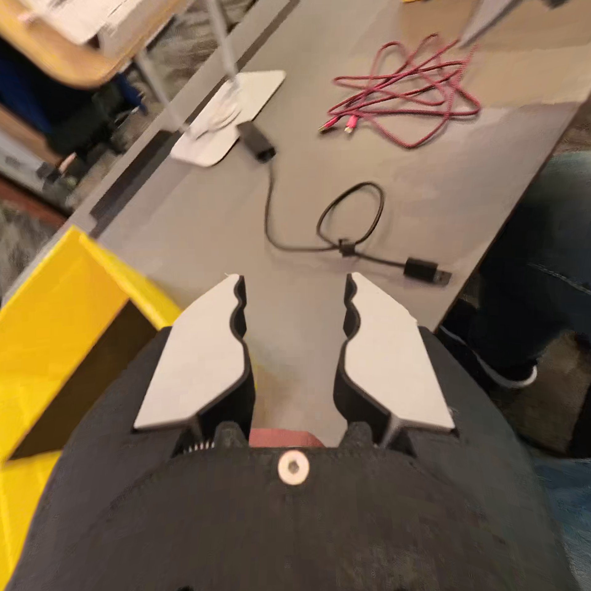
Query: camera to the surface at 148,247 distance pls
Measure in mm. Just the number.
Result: 408
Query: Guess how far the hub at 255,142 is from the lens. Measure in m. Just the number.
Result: 0.378
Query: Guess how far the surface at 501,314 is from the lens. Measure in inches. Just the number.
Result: 18.2
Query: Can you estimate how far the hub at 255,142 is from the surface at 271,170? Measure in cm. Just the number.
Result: 6.8
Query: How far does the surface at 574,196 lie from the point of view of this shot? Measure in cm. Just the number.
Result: 26.3
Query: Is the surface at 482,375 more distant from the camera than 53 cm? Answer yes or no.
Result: yes
